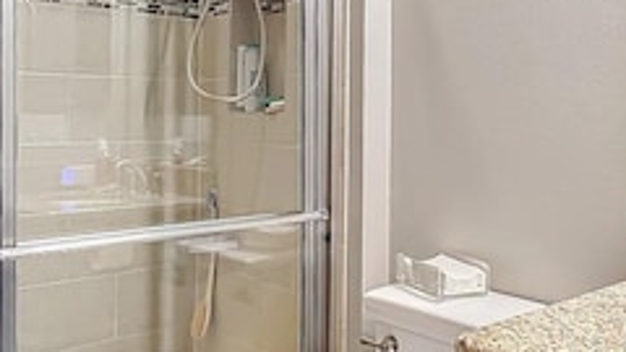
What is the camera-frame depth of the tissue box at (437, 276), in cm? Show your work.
Edge pixels: (395, 277), (489, 276)
True size across the line of sight ≈ 21.4 cm
Size in the image = √((489 - 395)² + (277 - 276)²) = 94 px
Focal length ≈ 720 px
Depth = focal length · true size / size in the image = 720 · 21.4 / 94 = 163.9 cm
